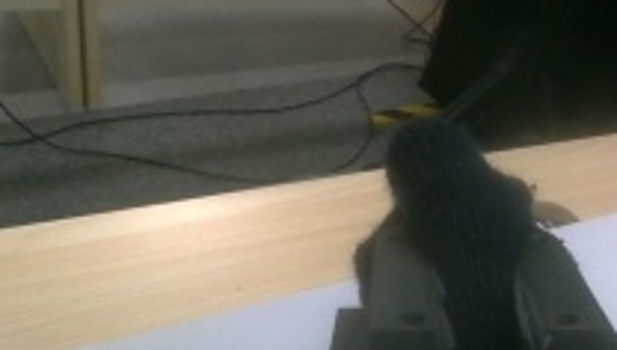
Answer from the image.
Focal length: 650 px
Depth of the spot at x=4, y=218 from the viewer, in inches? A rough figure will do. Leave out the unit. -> 49
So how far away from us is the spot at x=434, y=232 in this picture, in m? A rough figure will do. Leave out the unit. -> 0.10
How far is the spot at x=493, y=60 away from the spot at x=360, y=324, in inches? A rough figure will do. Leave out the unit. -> 61
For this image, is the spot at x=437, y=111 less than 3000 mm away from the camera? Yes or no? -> yes
